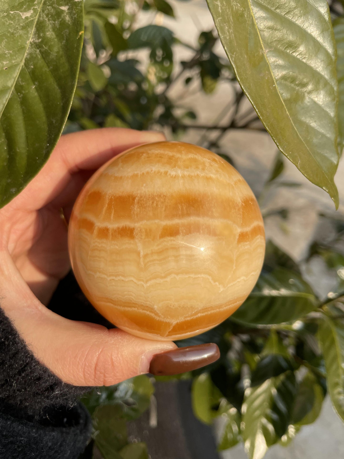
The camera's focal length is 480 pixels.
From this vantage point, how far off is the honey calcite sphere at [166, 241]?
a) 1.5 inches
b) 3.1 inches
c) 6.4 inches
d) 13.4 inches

c) 6.4 inches

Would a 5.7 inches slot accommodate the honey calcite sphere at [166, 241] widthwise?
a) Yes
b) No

a) Yes

